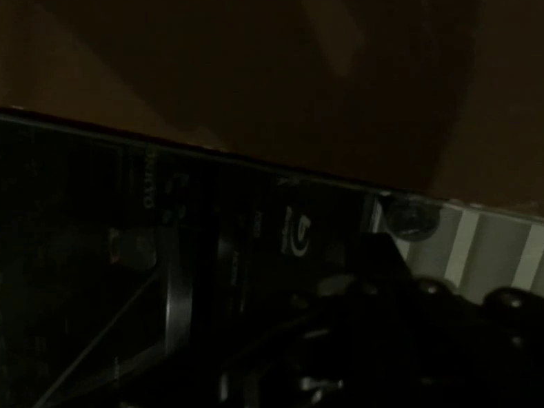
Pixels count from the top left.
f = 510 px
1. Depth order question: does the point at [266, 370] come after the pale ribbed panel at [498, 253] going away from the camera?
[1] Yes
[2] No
[2] No
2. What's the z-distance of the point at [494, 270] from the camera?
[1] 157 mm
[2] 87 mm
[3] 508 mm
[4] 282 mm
[4] 282 mm
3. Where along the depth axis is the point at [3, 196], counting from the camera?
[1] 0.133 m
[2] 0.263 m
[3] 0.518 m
[2] 0.263 m
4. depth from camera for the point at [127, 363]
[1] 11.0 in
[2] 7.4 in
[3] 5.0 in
[1] 11.0 in
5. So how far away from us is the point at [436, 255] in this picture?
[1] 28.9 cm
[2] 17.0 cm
[1] 28.9 cm
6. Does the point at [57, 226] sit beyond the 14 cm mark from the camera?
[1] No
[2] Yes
[2] Yes
